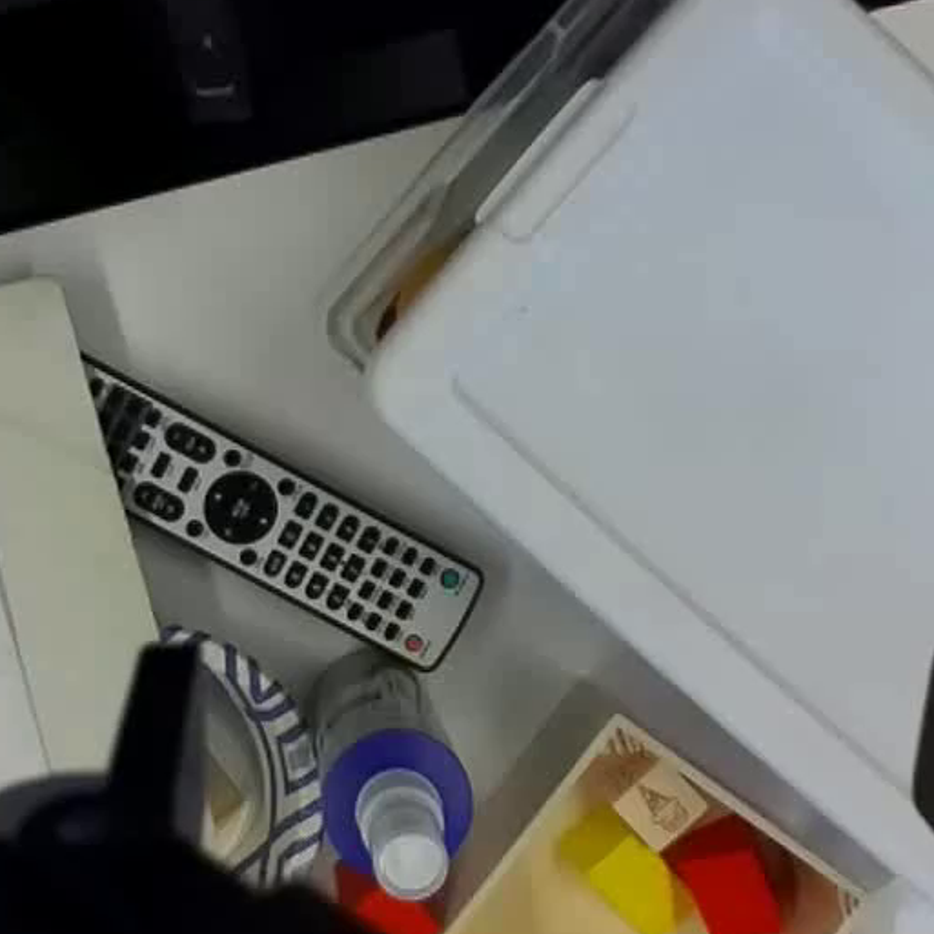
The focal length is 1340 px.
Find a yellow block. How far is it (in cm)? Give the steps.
Position in the image: (601, 851)
Edge pixels: (577, 825), (676, 924)
Apparent size = √((676 − 577)² + (924 − 825)²) = 140 px
True size ≈ 5.9 cm
Distance = focal length × true size / apparent size = 1340 × 5.9 / 140 = 56.5 cm
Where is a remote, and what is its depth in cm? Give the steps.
Position in the image: (286, 532)
Edge pixels: (102, 431), (461, 625)
Apparent size = √((461 − 102)² + (625 − 431)²) = 408 px
True size ≈ 17.0 cm
Distance = focal length × true size / apparent size = 1340 × 17.0 / 408 = 55.8 cm
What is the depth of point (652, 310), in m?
0.436
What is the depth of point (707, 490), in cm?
44.7
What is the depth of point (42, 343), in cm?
53.2
